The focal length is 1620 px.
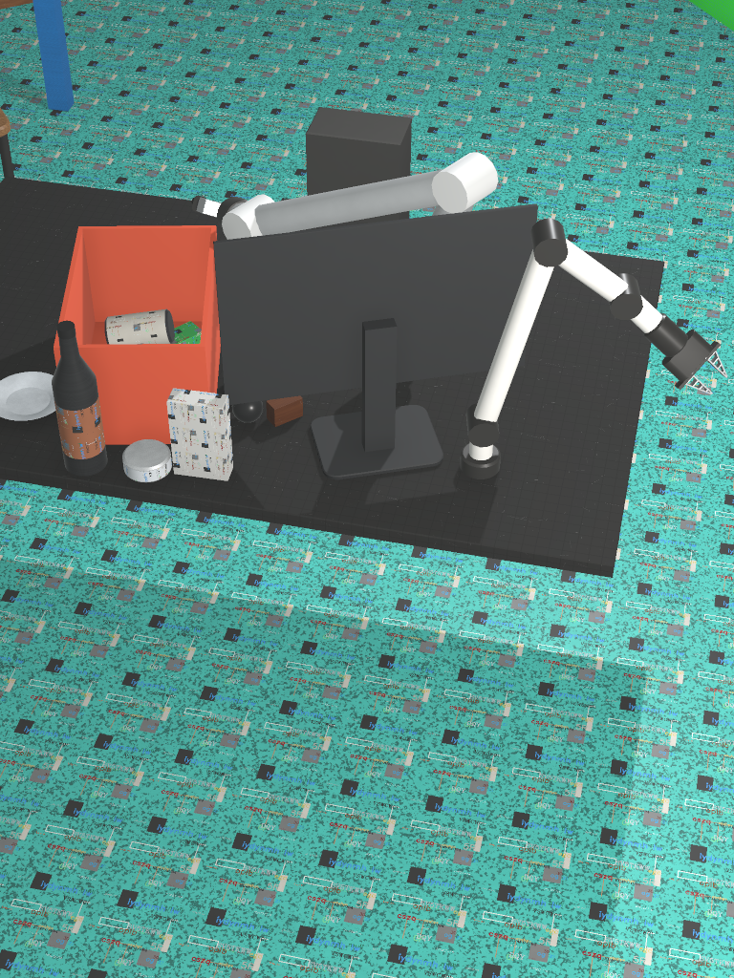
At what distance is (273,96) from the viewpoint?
5415mm

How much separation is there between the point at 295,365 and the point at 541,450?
48.3 cm

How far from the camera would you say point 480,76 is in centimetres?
552.3

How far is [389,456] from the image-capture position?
2.89 meters

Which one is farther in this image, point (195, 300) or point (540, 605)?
point (540, 605)

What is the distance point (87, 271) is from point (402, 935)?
139.6cm

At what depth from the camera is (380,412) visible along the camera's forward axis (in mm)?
2842

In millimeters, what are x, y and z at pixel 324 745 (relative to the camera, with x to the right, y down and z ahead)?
(-89, 535, 3368)

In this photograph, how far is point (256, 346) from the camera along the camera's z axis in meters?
2.72

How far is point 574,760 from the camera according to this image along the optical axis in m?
3.34

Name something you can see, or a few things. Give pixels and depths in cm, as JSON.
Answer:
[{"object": "block", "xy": [284, 410], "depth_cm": 295.0}, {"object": "can", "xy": [140, 328], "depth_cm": 304.0}]

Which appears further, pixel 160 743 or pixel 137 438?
pixel 160 743

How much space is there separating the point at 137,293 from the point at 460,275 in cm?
74.8

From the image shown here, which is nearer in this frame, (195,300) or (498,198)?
(195,300)

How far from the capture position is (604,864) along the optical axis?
10.337ft

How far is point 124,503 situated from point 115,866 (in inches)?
41.26

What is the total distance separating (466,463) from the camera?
2.84 meters

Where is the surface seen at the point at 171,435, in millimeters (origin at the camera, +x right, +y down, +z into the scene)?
(-339, -94, 2804)
